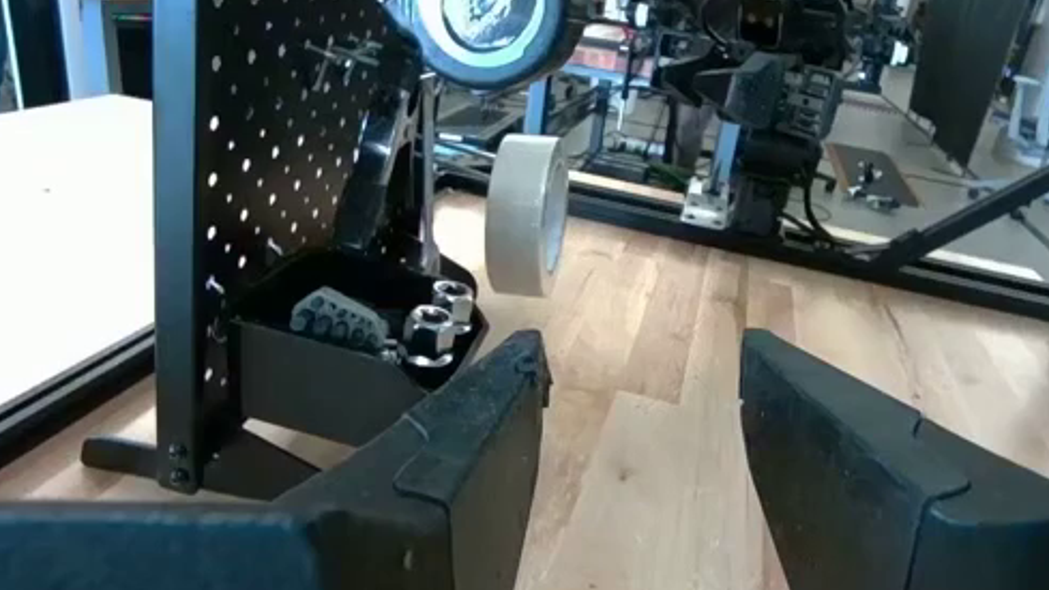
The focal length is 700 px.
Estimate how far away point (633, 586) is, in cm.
33.4
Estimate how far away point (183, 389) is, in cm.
27.5
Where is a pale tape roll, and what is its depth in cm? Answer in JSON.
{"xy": [526, 196], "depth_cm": 44.5}
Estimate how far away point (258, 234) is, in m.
0.31
